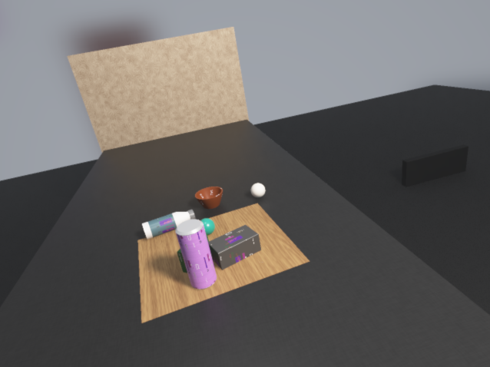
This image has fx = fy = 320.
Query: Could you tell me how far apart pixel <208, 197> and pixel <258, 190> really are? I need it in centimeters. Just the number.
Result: 16.1
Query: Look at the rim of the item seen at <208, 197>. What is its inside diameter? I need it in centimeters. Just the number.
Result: 7.7
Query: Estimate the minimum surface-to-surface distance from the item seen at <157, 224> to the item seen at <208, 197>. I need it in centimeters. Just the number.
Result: 4.6
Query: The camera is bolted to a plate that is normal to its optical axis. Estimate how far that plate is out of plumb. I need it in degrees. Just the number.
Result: 24
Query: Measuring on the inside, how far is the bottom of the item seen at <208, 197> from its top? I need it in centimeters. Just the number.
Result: 3.9
